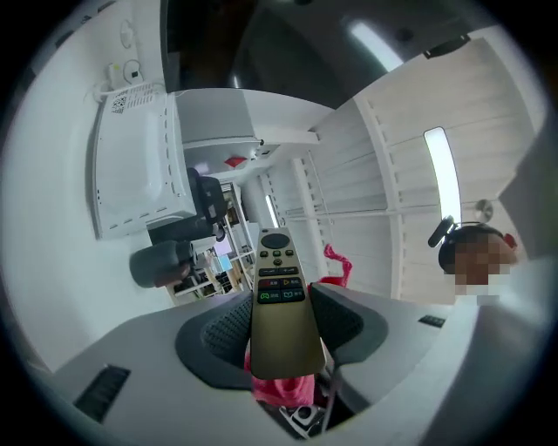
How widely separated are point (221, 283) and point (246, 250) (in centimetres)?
121.5

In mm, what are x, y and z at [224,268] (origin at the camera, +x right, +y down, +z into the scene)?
(-1235, 1072, 2646)

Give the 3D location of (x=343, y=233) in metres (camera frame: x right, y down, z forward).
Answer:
(1.113, 0.249, 2.209)

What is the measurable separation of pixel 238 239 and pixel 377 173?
12.246 ft

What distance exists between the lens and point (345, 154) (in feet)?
5.639

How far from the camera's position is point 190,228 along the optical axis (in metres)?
0.829

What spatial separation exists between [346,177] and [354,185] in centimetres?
18.5

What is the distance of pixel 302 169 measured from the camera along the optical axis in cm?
251.2

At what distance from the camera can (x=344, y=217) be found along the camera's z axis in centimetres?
195.3

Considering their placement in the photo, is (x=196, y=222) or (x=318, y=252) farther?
(x=318, y=252)

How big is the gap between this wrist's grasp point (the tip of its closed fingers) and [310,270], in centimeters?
362.8

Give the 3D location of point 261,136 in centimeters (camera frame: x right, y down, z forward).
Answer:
(-24.8, -105.8, 147.8)

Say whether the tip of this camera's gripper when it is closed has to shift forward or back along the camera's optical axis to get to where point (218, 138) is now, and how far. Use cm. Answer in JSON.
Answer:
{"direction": "forward", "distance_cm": 60.5}

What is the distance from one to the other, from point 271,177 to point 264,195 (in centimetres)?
71.2

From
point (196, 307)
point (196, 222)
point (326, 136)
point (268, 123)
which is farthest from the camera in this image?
point (326, 136)

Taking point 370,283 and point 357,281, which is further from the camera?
point 357,281

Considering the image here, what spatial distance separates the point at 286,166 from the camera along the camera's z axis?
2.998 m

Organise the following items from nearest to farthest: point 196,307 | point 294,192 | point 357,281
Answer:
1. point 196,307
2. point 357,281
3. point 294,192

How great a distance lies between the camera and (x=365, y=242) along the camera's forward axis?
186.5cm

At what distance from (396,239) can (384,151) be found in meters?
1.053

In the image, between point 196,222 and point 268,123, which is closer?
point 196,222

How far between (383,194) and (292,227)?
2397 mm

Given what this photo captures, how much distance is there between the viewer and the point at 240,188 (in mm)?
4303

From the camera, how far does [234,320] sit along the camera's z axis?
7.2 cm

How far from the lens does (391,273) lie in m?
1.575

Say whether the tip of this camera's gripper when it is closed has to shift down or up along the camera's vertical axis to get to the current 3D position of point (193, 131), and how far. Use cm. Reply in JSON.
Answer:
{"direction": "up", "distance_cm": 60.4}

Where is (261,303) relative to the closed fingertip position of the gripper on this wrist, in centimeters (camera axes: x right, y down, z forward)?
(-2.4, 1.5, -1.4)
